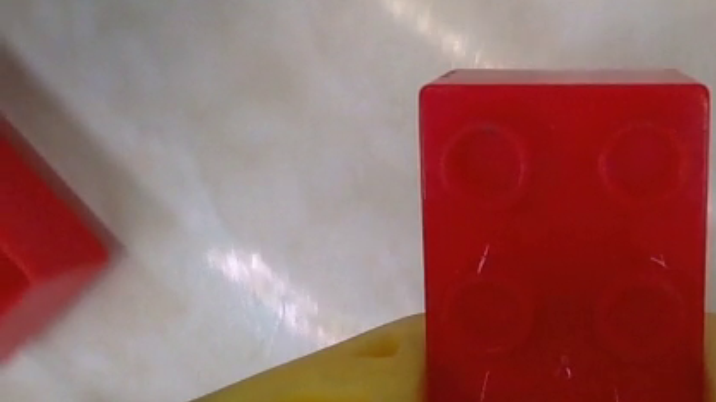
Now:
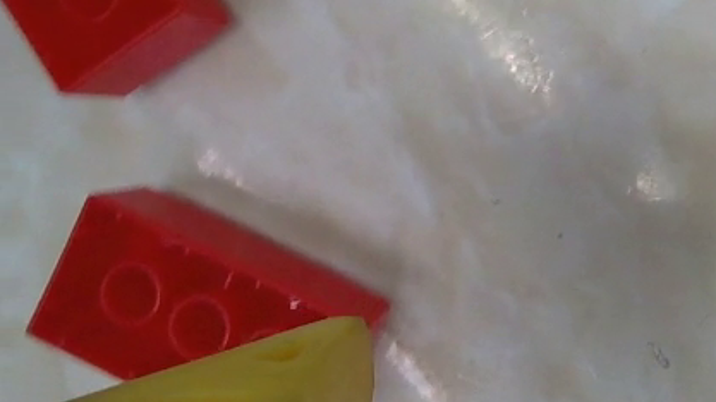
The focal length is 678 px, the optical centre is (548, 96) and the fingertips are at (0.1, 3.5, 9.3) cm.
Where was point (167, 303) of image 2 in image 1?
out of view
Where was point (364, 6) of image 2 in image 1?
[256, 207]
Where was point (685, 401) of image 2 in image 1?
out of view
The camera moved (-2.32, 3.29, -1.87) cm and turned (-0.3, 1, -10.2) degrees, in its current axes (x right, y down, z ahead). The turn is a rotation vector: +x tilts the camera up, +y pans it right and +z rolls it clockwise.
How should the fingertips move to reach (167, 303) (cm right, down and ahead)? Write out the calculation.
In image 1: out of view, so can't triangulate
Estimated depth ≈ 13.7 cm
Right of the camera = (x - centre x) × depth / focal length = (167 - 548) × 13.7 / 678 = -7.7 cm
Down from the camera = (y - centre y) × depth / focal length = (303 - 96) × 13.7 / 678 = 4.2 cm
Offset = (right, down, depth) - fingertips = (-7.7, 4.2, 13.7) - (0.1, 3.5, 9.3) = (-7.8, 0.7, 4.4) cm
Between the fingers? no
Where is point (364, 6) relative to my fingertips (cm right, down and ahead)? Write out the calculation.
In image 1: (256, 207)
Lens distortion: small
Corrected for the turn = (256, 207) rotated by (0.3, -1, 10.2) degrees = (227, 149)
Parallax in y = 149 - 6 = 143 px
Pixels from centre = 149 - 96 = 53 px
Depth = (focal length × move down - pixels from centre × move ahead) / parallax = (678 × 3.29 - 53 × (-1.87)) / 143 = (2230.62 - (-99.11)) / 143 = 2329.73 / 143 = 16.3 cm
Right of the camera = (x - centre x) × depth / focal length = (364 - 548) × 16.3 / 678 = -4.4 cm
Down from the camera = (y - centre y) × depth / focal length = (6 - 96) × 16.3 / 678 = -2.2 cm
Offset = (right, down, depth) - fingertips = (-4.4, -2.2, 16.3) - (0.1, 3.5, 9.3) = (-4.5, -5.7, 7.0) cm
Between the fingers? no
